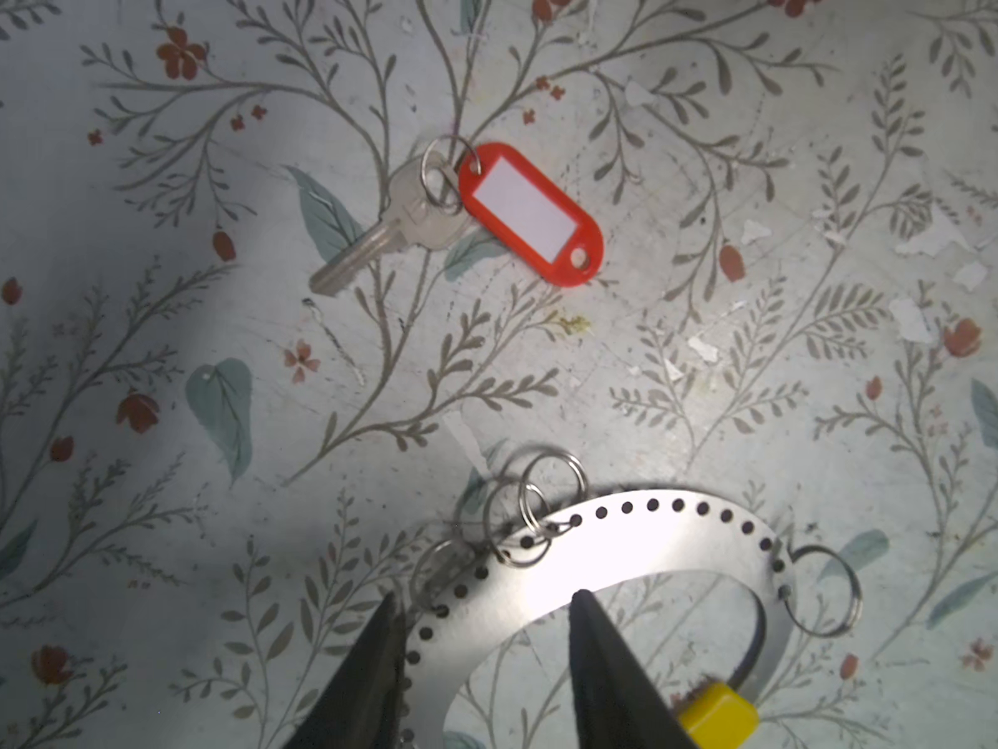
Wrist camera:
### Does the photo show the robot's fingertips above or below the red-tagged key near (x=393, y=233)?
The robot's fingertips appear below the red-tagged key near (x=393, y=233) in the photo.

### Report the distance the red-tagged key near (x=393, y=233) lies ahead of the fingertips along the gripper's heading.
2.6 inches.

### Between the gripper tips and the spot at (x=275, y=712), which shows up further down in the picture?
The spot at (x=275, y=712) is further down in the picture.

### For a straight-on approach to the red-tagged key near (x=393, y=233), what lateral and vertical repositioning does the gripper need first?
That's 1.0 inches left and 2.6 inches up.

